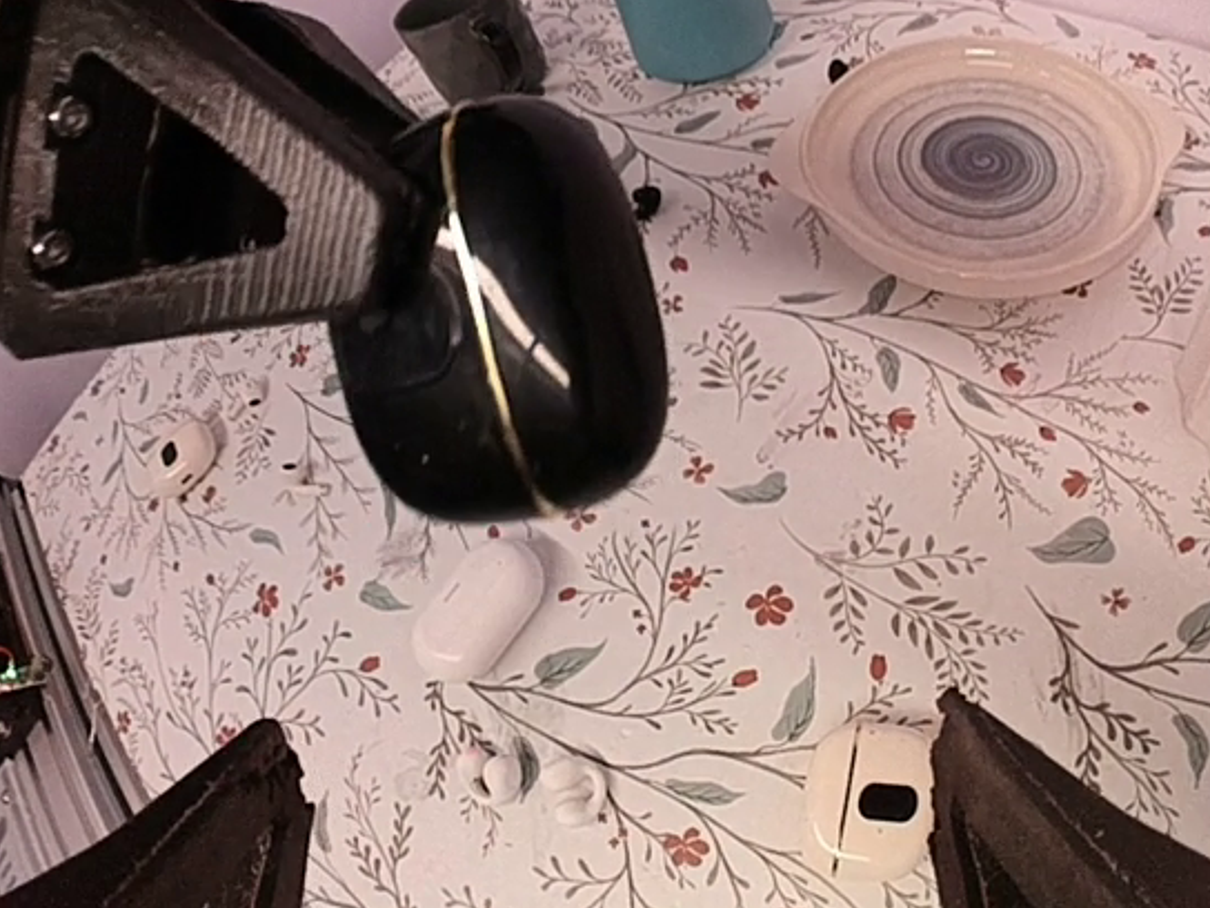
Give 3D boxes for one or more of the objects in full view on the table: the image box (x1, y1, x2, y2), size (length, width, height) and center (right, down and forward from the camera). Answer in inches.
1. white soap bar: [411, 541, 545, 681]; [2.6, 1.2, 1.0]; [-1.9, 2.7, 12.1] in
2. beige bowl: [772, 38, 1186, 298]; [7.6, 7.1, 1.1]; [7.5, -5.7, 12.8] in

